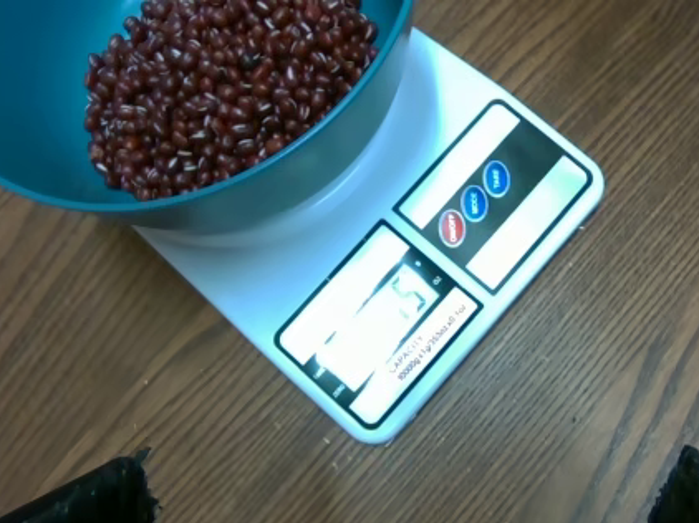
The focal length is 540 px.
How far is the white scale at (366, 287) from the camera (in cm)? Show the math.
True size ≈ 15.1 cm
Edges: (256, 345), (498, 86)
Size in the image = √((498 - 256)² + (345 - 86)²) = 354 px
Distance = focal length · true size / size in the image = 540 · 15.1 / 354 = 23.0 cm
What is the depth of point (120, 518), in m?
0.087
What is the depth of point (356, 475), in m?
0.222
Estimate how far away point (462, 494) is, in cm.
21.7
